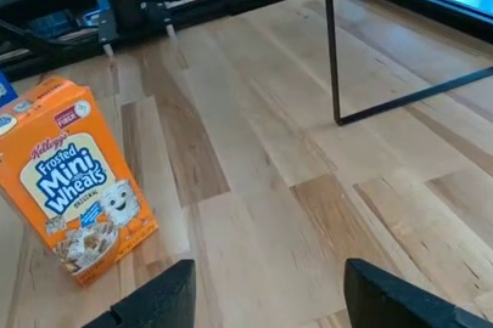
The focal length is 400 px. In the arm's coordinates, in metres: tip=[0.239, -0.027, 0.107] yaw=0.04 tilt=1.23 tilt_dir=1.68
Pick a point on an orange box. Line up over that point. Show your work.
Orange box: at (41, 145)
Where the gripper would land: below the picture
Gap right in the picture ≈ -0.130 m
Gap up in the picture ≈ 0.127 m
Picture right, in the arm's axes = (cos(yaw), sin(yaw)) = (cos(0.04), sin(0.04)) = (0.999, 0.040)
Picture up, in the arm's axes = (-sin(yaw), cos(yaw)) = (-0.040, 0.999)
Move = gap right × picture right + gap up × picture up = -0.130 × (0.999, 0.040) + 0.127 × (-0.040, 0.999) = (-0.135, 0.122) m
Target = tip + move = (0.239, -0.027) + (-0.135, 0.122) = (0.104, 0.095) m
Distance to move = √((-0.135)² + 0.122²) = 0.182 m
Lined up already (within 0.02 m)? 0.182 ≥ 0.02, so no
